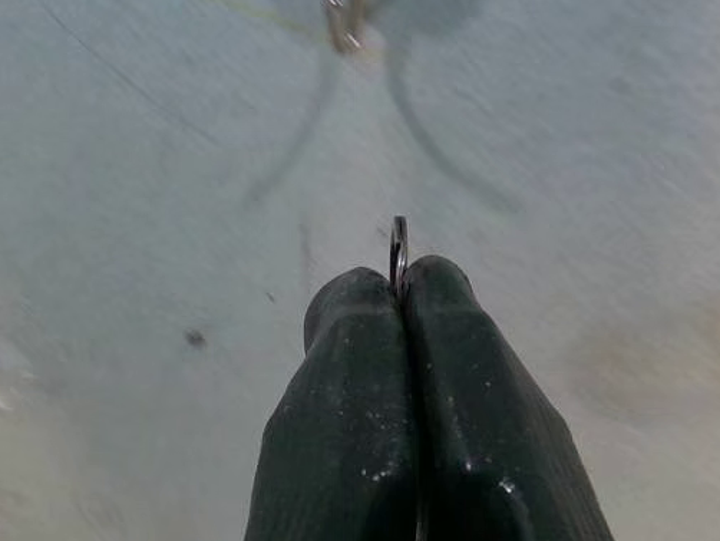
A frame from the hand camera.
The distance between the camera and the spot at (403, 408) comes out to 6 cm.
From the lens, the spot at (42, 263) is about 23 cm away.
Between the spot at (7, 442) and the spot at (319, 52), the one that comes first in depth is the spot at (319, 52).
